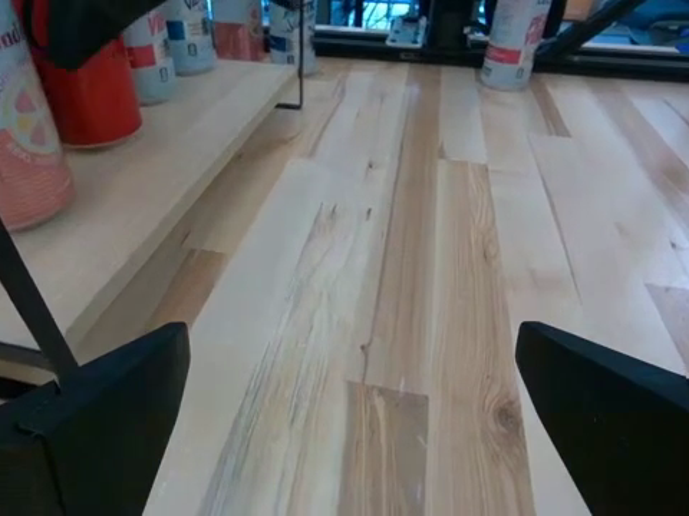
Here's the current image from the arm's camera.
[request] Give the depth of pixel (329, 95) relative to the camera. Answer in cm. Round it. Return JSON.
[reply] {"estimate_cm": 55}
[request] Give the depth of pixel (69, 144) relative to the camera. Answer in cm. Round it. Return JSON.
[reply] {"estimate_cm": 31}
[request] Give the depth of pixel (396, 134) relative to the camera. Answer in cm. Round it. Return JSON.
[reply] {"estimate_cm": 47}
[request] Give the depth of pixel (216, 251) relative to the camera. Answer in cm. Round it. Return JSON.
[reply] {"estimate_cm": 31}
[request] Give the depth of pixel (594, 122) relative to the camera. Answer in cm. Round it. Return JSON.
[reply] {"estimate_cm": 52}
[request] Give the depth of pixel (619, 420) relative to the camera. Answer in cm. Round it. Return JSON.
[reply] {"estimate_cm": 8}
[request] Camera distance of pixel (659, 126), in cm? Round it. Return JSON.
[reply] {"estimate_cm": 52}
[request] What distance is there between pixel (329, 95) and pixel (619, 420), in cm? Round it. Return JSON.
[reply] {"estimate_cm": 52}
